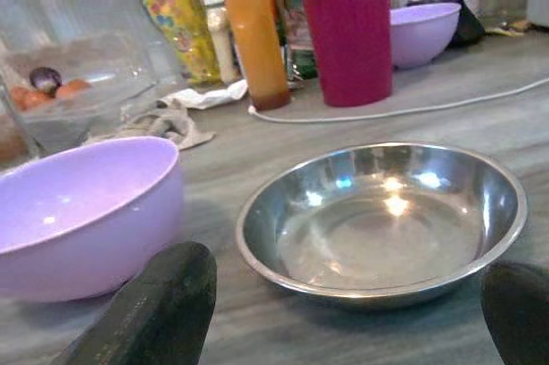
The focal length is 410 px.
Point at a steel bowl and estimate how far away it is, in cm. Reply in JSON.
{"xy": [381, 225], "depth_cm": 25.1}
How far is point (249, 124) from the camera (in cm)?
47.7
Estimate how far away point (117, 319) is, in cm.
6.5
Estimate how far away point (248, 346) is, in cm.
19.5
